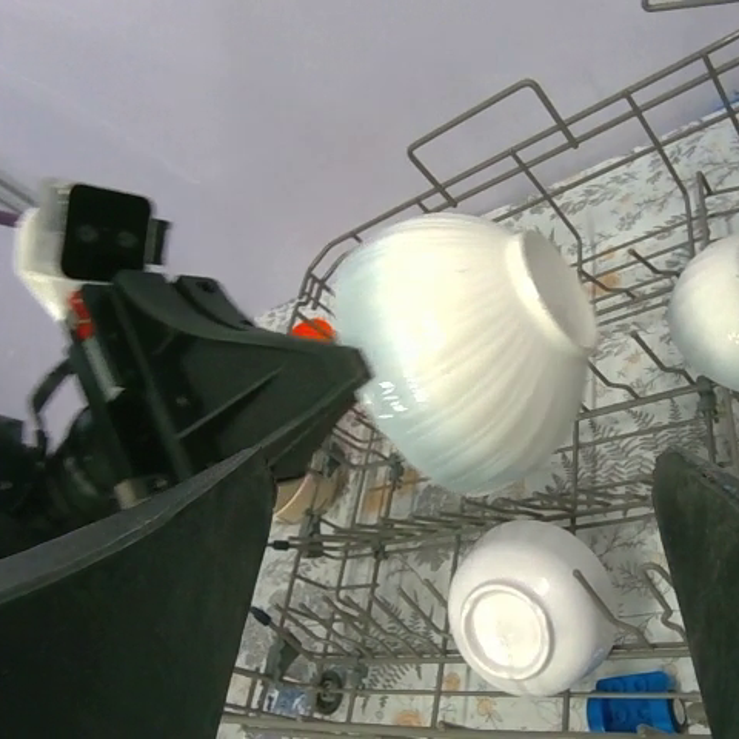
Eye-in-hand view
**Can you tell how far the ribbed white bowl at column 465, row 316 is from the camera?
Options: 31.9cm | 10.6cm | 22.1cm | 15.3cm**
22.1cm

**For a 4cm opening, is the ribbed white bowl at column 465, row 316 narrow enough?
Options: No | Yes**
No

